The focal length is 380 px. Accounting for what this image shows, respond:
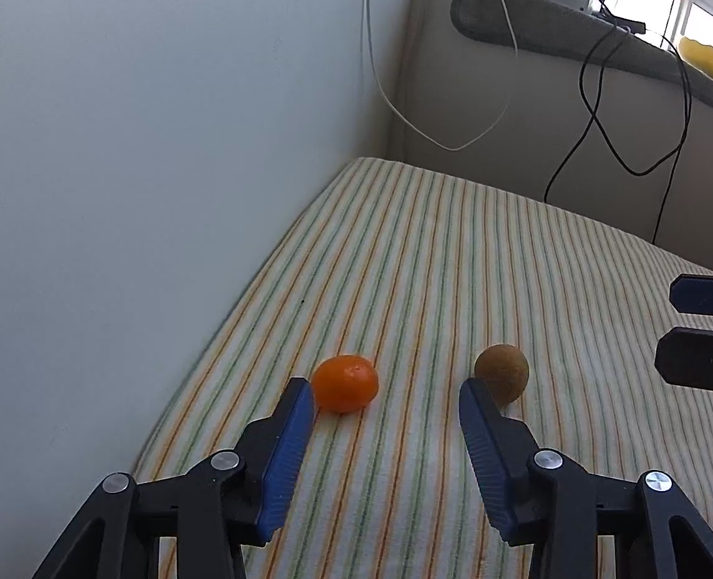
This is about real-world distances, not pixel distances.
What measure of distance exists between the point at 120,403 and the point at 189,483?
0.067 meters

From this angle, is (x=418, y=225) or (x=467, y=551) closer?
(x=467, y=551)

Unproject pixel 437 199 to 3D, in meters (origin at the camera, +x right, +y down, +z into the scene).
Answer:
(0.062, -0.070, 0.285)

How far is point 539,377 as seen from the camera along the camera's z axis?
0.576 feet

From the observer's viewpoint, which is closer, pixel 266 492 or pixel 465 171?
pixel 266 492

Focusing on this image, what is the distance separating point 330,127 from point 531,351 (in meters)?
0.199

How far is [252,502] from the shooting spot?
68 millimetres

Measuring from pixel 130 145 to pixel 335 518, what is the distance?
139 mm

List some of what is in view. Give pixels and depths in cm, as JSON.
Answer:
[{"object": "round brown fruit", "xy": [502, 373], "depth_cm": 15.5}, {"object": "sill", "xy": [582, 30], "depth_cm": 31.9}, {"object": "small orange fruit", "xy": [345, 382], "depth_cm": 14.5}, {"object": "striped cloth", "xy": [457, 298], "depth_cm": 21.0}, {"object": "white wall", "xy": [114, 124], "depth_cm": 8.2}]

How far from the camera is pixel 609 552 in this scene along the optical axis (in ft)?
0.343

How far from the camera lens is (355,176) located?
0.296 metres

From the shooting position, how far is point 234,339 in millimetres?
177

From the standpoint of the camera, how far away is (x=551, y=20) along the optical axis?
327 millimetres

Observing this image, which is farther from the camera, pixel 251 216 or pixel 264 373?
pixel 251 216

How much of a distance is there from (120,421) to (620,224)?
1.973ft

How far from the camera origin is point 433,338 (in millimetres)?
188

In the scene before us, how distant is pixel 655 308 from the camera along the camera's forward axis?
216mm

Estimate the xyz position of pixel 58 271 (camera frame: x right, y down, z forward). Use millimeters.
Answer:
(-78, -5, 78)
